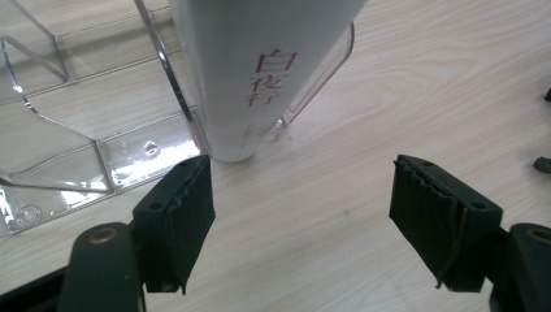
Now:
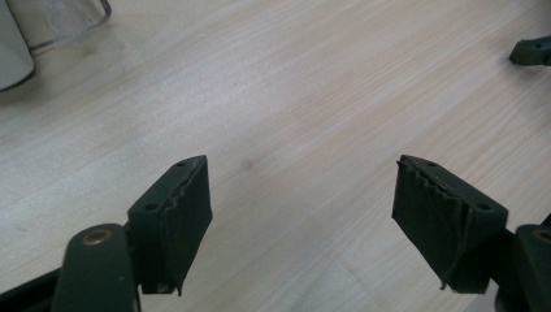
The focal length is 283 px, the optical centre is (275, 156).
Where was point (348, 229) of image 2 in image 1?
[399, 262]
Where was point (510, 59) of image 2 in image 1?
[534, 165]
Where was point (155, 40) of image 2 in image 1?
[307, 136]
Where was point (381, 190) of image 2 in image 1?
hidden
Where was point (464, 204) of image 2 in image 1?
on the gripper
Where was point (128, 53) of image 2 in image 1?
[293, 143]
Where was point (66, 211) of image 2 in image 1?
[255, 221]
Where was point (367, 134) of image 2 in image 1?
hidden
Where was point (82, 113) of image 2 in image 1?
[268, 172]
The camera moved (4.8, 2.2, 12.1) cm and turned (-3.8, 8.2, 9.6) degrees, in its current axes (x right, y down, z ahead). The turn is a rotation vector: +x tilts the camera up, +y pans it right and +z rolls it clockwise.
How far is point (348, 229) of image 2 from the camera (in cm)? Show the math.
Same point in image 1: (399, 262)
Lens distortion: small
Without the rotation = (399, 262) rotated by (3.8, -8.2, -9.6) degrees = (365, 219)
Parallax in x = 365 − 348 = 17 px
Pixels from centre = 365 − 275 = 90 px
Depth = (focal length × move right − pixels from centre × move ahead) ÷ parallax = (283 × 4.8 − 90 × 12.1) ÷ 17 = (1358.4 − 1089) ÷ 17 = 269.4 ÷ 17 = 15.8 cm
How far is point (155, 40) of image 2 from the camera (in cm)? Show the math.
Same point in image 1: (307, 136)
Lens distortion: small
Without the rotation = (307, 136) rotated by (3.8, -8.2, -9.6) degrees = (261, 116)
Parallax in x = 261 − 155 = 106 px
Pixels from centre = 261 − 275 = -14 px
Depth = (focal length × move right − pixels from centre × move ahead) ÷ parallax = (283 × 4.8 − (-14) × 12.1) ÷ 106 = (1358.4 − (-169.4)) ÷ 106 = 1527.8 ÷ 106 = 14.4 cm
